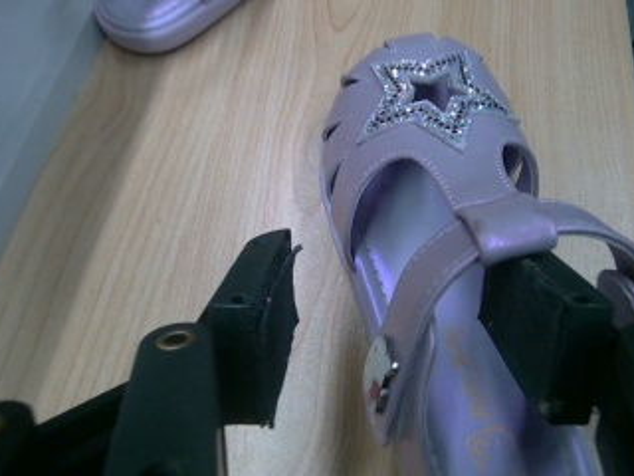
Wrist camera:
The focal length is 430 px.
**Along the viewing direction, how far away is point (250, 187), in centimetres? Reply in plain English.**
Point (250, 187) sits 17.8 cm from the camera.

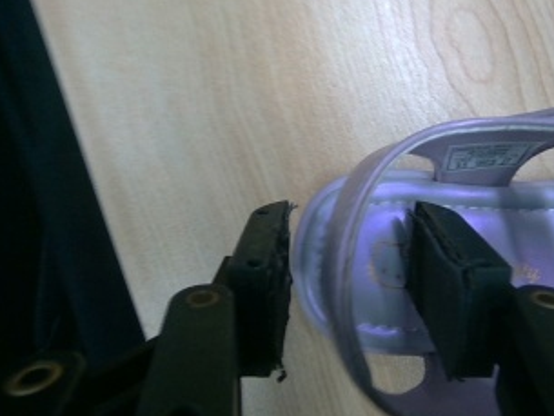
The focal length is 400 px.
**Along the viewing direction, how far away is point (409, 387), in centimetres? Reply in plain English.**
Point (409, 387) sits 10.6 cm from the camera.

